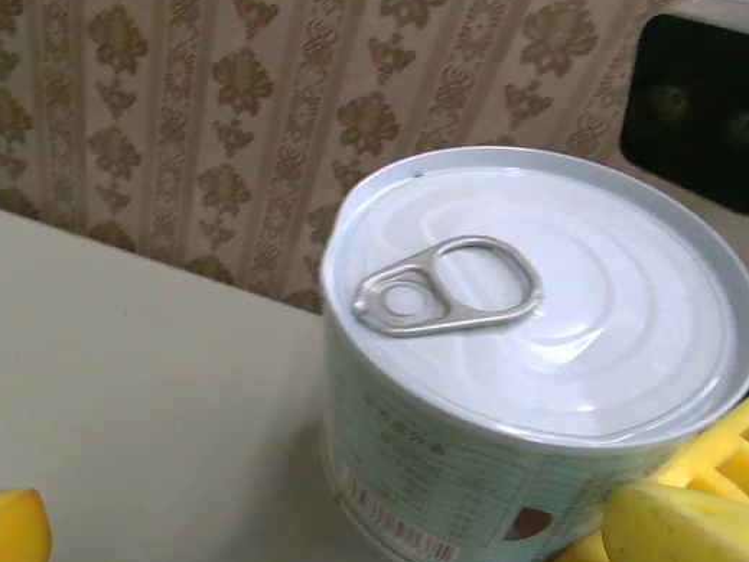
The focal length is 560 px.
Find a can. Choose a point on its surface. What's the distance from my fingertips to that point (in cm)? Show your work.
Where the fingertips would meet: pixel (327, 511), depth: about 9.4 cm
Can: pixel (537, 322), depth: about 9.5 cm
Ahead = object depth - fingertip depth = 9.5 - 9.4 = 0.1 cm
Right of the fingertips: about 3.6 cm
Down from the fingertips: about -3.1 cm
Straight-line distance = sqrt(ahead^2 + right^2 + down^2) = sqrt(0.1^2 + 3.6^2 + (-3.1)^2) = 4.8 cm
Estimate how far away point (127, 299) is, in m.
0.241
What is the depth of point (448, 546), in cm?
11.1
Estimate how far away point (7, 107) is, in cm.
67.3
